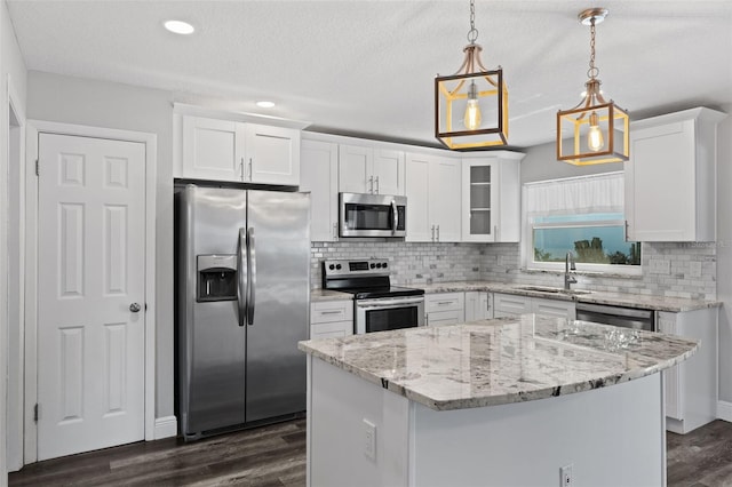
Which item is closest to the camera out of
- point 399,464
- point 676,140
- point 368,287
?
point 399,464

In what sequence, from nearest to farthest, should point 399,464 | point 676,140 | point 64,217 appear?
point 399,464 < point 64,217 < point 676,140

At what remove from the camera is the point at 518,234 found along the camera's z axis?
18.3 feet

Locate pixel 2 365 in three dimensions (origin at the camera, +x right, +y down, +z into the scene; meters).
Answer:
(-1.67, 0.56, 2.30)

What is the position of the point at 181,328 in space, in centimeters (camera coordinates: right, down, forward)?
(-131, 61, 356)

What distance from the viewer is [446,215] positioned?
5.38 m

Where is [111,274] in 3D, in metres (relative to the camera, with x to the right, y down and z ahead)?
(-1.71, 0.21, 3.37)

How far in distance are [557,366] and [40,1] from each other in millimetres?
2734

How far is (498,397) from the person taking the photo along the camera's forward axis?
1.49 metres

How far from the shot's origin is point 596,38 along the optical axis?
2674 millimetres

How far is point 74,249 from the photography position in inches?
128

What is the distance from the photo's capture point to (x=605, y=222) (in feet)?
15.9

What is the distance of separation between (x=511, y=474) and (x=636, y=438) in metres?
0.77

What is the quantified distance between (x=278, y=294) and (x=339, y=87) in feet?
5.16

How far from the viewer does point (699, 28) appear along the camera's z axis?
8.37 feet

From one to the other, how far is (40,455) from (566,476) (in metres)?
3.10

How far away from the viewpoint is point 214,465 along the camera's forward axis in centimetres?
307

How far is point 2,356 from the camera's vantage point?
2.37 meters

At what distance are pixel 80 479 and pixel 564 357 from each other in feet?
9.09

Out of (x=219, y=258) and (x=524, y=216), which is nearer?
(x=219, y=258)

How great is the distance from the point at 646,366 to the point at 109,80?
3.50 metres

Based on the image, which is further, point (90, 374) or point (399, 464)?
point (90, 374)
